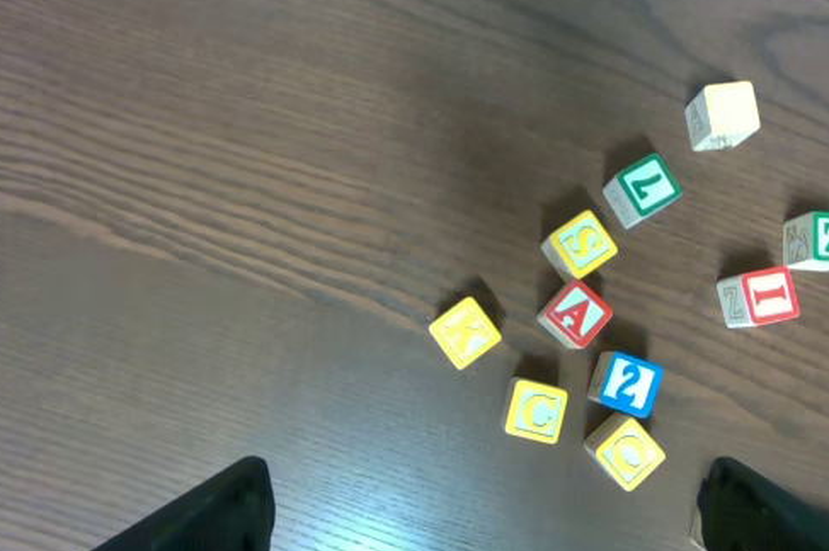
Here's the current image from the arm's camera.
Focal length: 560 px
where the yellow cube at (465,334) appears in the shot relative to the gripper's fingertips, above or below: above
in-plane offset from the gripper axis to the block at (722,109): right: 14.3 cm; up: 2.7 cm
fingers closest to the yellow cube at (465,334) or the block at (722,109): the yellow cube
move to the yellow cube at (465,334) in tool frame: left: 0.9 cm; down: 8.2 cm; forward: 19.4 cm
